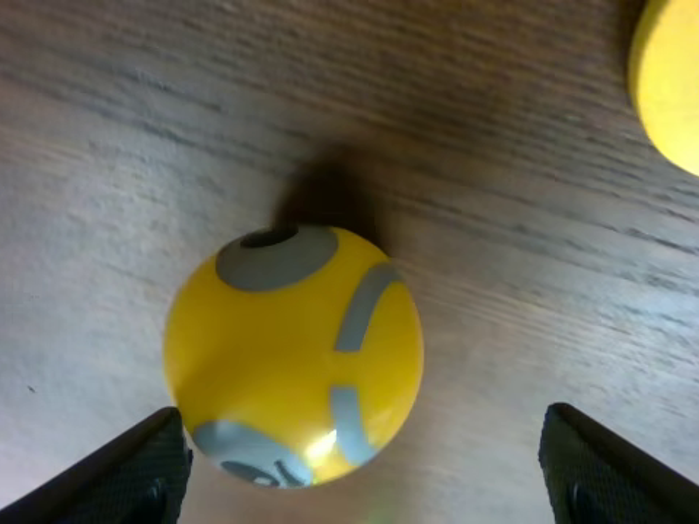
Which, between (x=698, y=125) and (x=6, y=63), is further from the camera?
(x=6, y=63)

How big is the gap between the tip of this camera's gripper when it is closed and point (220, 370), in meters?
0.03

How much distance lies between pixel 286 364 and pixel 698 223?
9.3 cm

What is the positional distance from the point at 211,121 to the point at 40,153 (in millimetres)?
53

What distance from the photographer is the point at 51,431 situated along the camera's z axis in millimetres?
234

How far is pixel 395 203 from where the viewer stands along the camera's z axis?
0.11m

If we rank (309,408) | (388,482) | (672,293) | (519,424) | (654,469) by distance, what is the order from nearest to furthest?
(654,469) → (309,408) → (672,293) → (519,424) → (388,482)

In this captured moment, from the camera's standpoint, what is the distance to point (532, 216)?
108 mm

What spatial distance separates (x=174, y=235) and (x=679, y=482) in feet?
0.41

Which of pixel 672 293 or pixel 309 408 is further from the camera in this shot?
pixel 672 293

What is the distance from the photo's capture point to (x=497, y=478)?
17.8 centimetres

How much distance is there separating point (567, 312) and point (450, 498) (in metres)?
0.11

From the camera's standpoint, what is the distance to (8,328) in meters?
0.18

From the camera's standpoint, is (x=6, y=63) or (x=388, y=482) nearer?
(x=6, y=63)

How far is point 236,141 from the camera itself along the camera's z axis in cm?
11.3

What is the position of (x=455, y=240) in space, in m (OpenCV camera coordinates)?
(0.026, -0.005, 0.116)

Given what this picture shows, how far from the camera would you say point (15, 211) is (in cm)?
14.4

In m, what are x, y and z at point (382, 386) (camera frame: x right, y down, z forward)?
(0.006, 0.024, 0.092)

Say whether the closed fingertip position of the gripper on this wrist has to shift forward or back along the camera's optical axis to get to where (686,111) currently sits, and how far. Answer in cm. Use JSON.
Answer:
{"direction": "back", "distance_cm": 1.7}

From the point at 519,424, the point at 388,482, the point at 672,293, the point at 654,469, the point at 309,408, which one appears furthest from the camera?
the point at 388,482

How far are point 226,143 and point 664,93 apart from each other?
9.0cm

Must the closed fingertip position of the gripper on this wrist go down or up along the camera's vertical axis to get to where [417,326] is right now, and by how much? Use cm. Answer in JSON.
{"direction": "up", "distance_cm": 2.0}

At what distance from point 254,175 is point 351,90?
0.110ft

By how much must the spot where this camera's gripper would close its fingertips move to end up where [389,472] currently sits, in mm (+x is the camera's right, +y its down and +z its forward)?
(14, 52, 97)

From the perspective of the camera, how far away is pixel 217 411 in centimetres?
8.8

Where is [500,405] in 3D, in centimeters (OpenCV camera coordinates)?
(4.9, 4.7, 15.1)

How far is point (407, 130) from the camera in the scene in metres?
0.10
